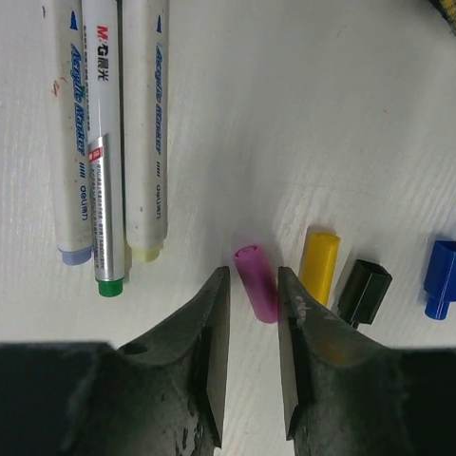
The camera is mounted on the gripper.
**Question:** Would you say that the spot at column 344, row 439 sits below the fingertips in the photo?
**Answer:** yes

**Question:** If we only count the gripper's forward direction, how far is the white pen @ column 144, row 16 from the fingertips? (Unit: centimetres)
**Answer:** 3.8 centimeters

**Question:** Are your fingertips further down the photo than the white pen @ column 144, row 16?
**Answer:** yes

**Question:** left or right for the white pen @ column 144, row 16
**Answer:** left

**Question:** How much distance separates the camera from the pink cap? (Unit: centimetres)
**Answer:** 14.4 centimeters

